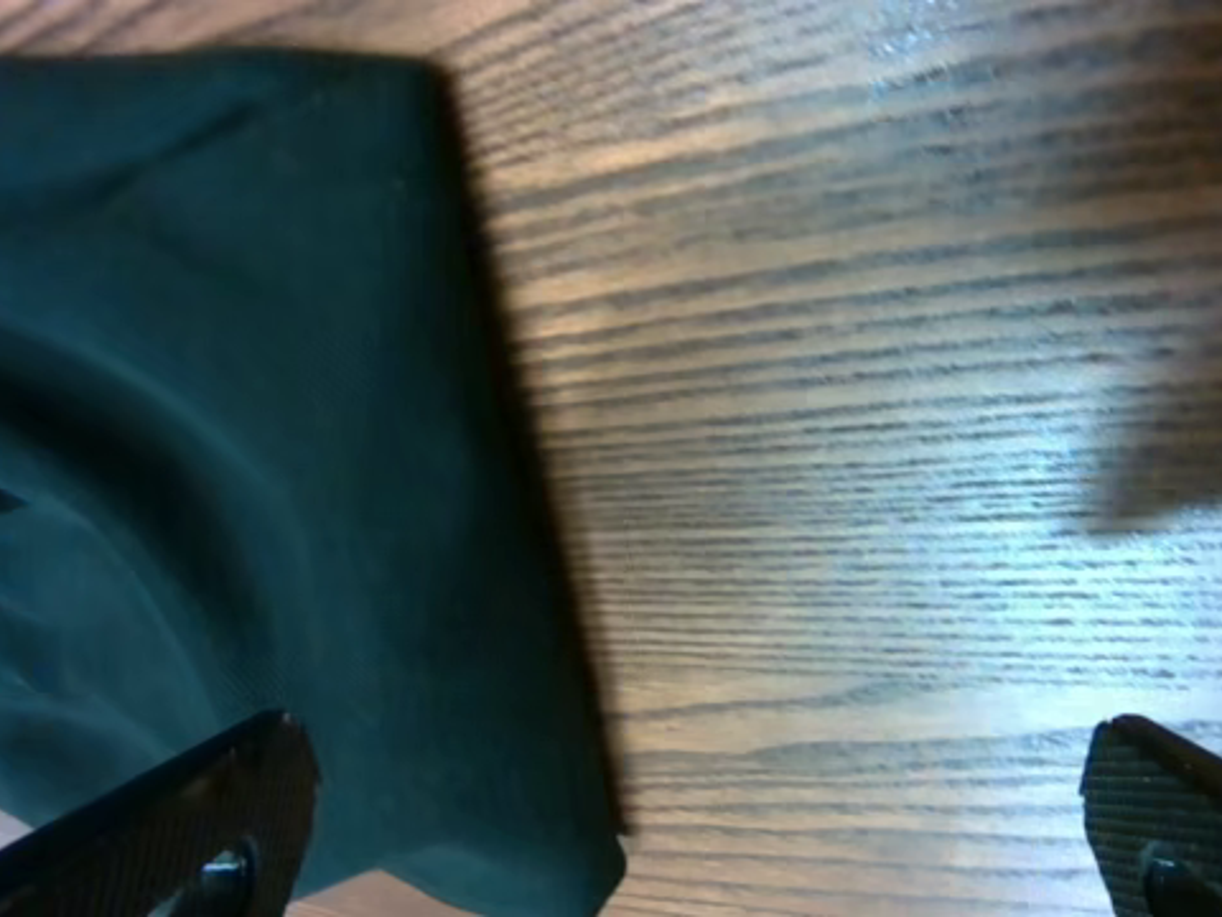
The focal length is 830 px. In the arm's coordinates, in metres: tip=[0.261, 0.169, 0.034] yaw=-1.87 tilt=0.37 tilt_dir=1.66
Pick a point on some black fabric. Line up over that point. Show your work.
Black fabric: pixel (222, 531)
Going straight down, the gripper lands at: (794, 533)
Gap right in the picture ≈ -0.110 m
Gap up in the picture ≈ -0.017 m
Picture right, in the arm's axes = (cos(yaw), sin(yaw)) = (cos(-1.87), sin(-1.87)) = (-0.295, -0.956)
Picture up, in the arm's axes = (-sin(yaw), cos(yaw)) = (0.956, -0.295)
Move = gap right * picture right + gap up * picture up = -0.110 * (-0.295, -0.956) + (-0.017) * (0.956, -0.295) = (0.016, 0.110) m
Goal = tip + move = (0.261, 0.169) + (0.016, 0.110) = (0.277, 0.279) m
Length of the move = sqrt(0.016^2 + 0.110^2) = 0.111 m
Lined up already (within 0.02 m)? 0.111 >= 0.02, so no
